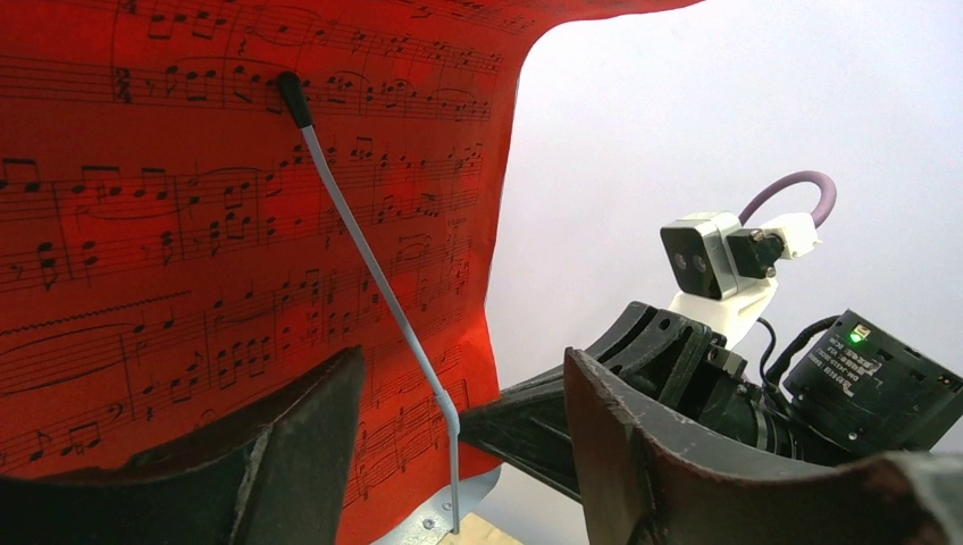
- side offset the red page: Left: 6.5 centimeters
